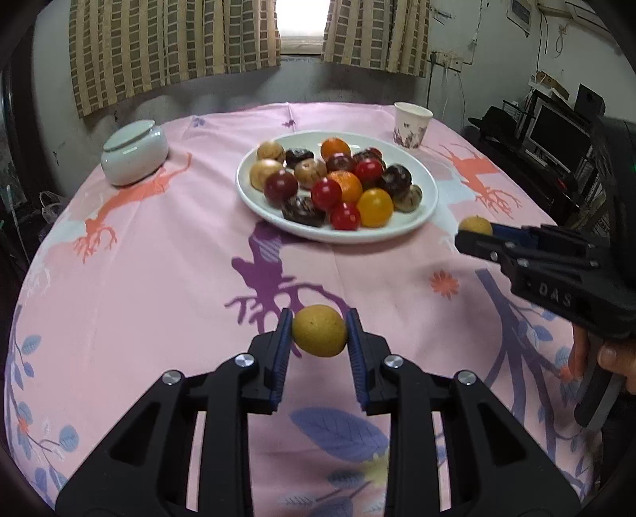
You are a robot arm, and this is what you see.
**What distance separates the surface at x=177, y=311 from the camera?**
About 18.7 centimetres

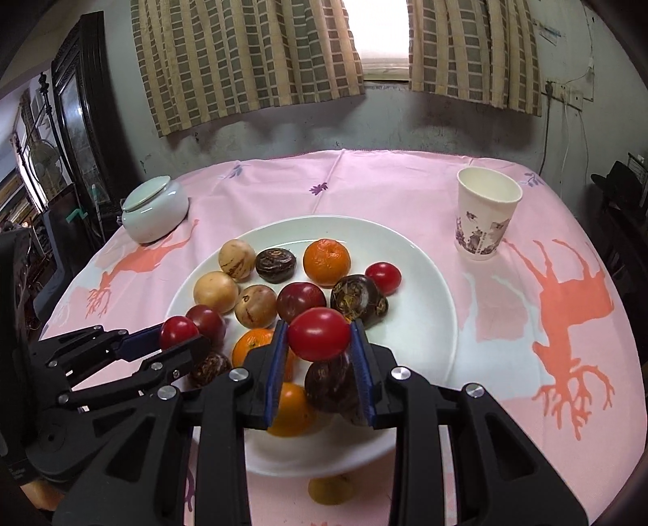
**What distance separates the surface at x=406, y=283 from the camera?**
About 21.8 centimetres

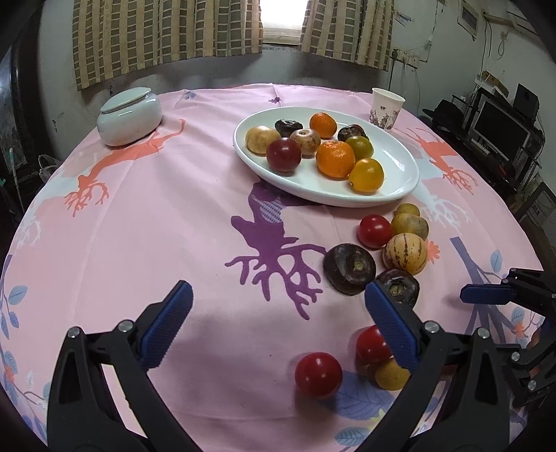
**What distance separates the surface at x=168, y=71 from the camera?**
About 71.3 centimetres

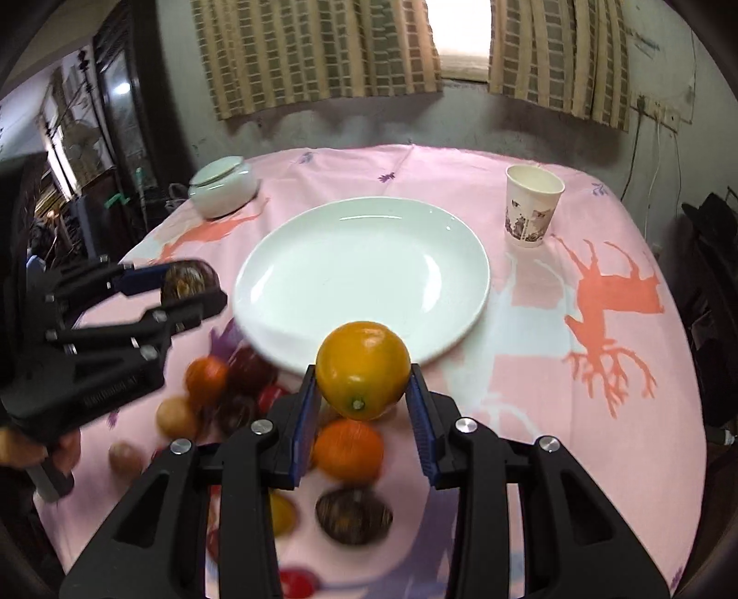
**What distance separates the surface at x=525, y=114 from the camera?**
About 67.6 centimetres

